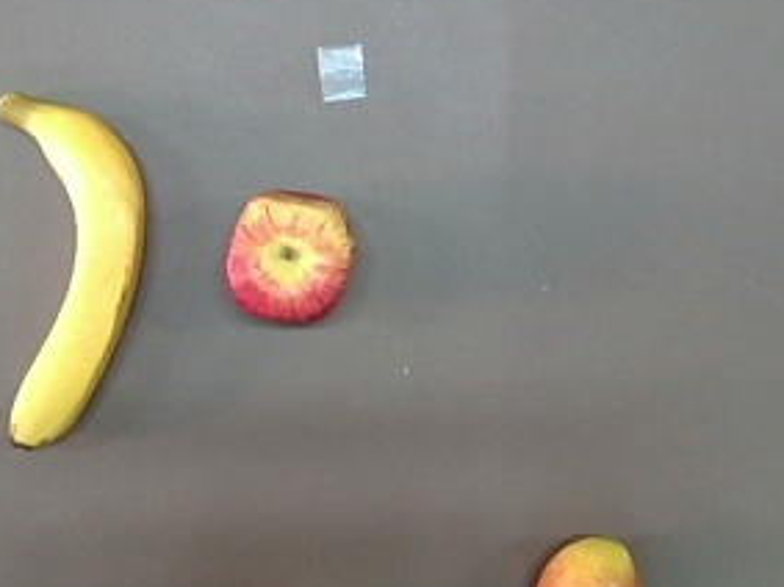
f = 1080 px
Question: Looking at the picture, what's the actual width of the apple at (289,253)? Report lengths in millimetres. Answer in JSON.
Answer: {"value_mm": 62}

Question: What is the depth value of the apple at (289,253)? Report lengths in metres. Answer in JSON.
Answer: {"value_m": 0.535}

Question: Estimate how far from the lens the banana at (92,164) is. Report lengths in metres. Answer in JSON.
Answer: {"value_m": 0.562}

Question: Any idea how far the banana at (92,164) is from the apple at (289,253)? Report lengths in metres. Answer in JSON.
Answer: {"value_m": 0.117}

